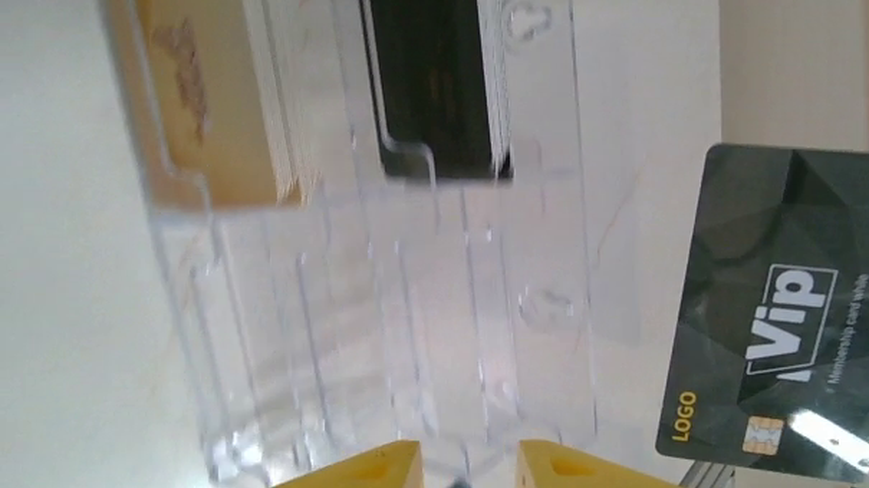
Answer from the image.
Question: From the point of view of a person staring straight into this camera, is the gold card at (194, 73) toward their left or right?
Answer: right

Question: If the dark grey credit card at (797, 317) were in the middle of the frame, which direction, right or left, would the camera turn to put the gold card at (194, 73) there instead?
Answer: left

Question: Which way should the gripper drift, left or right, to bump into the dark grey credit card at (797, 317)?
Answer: right

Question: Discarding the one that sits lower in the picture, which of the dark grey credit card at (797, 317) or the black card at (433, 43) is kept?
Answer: the black card

